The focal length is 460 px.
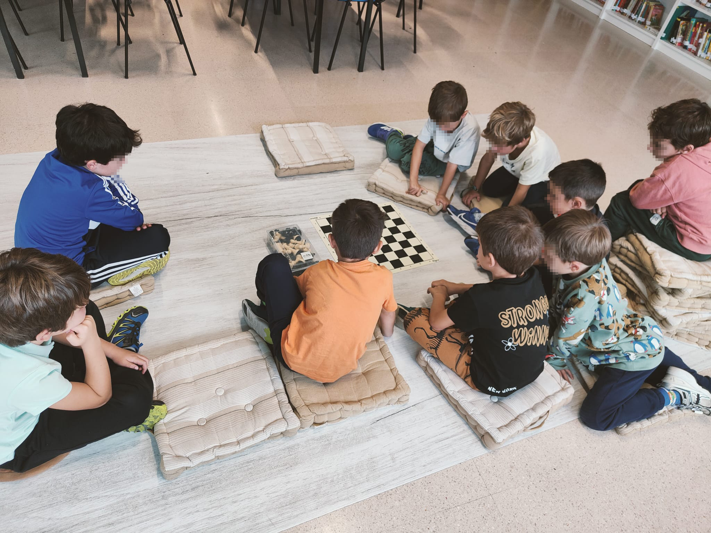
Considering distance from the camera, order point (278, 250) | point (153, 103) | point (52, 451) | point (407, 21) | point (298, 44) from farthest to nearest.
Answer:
1. point (407, 21)
2. point (298, 44)
3. point (153, 103)
4. point (278, 250)
5. point (52, 451)

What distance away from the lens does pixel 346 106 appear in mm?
3322

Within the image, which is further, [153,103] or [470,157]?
[153,103]

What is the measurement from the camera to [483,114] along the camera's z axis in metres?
3.50

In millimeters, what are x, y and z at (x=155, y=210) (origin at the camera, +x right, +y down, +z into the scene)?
(-994, -278, 2291)

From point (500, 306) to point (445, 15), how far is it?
4.40m

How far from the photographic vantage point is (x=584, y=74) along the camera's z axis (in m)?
4.28

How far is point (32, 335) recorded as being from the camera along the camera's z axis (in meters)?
1.11

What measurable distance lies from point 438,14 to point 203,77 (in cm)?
284

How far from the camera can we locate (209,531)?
137 centimetres

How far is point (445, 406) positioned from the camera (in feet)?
5.87

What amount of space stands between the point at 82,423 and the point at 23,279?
1.52ft

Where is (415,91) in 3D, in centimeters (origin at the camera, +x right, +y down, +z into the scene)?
(47, -138, 363)

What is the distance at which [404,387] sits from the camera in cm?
170

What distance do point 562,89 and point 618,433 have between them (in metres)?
3.21

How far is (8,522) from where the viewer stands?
1312 millimetres

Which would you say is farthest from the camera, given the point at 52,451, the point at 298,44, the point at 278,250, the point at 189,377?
the point at 298,44

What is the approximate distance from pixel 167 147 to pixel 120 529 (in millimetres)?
2001

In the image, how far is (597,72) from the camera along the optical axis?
14.2 feet

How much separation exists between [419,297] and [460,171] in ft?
2.96

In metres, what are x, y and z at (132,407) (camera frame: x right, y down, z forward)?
(-0.66, 0.42, 1.37)

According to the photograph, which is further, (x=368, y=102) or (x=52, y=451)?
(x=368, y=102)
